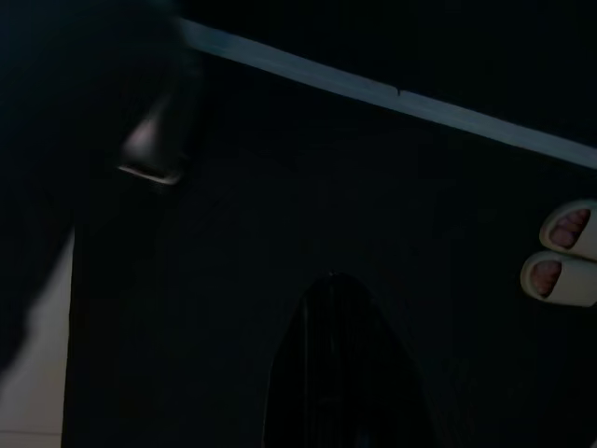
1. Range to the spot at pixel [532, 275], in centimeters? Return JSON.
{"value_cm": 71.7}
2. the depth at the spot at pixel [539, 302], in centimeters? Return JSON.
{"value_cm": 71.0}
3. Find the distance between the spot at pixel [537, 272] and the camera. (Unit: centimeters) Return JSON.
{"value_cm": 71.1}
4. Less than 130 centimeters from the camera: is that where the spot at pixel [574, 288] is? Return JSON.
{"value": true}
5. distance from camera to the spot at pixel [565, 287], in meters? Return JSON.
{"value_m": 0.708}
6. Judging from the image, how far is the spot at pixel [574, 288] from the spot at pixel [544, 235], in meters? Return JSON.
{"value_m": 0.117}
